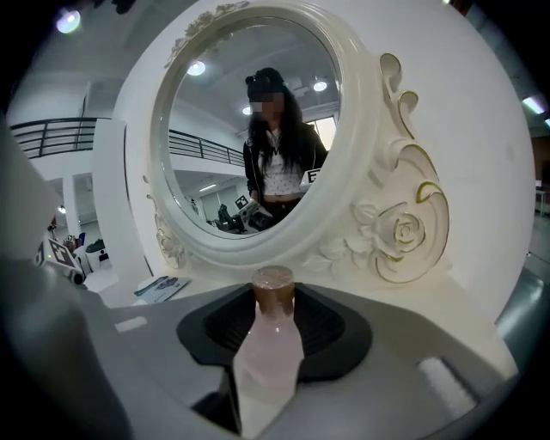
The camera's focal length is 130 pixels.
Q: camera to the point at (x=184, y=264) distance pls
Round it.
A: ~30 centimetres
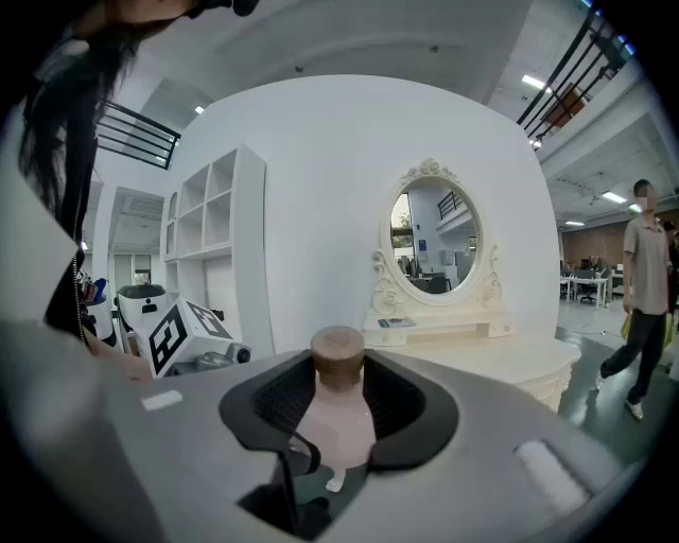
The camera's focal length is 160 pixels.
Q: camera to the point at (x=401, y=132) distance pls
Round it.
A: ~69 centimetres
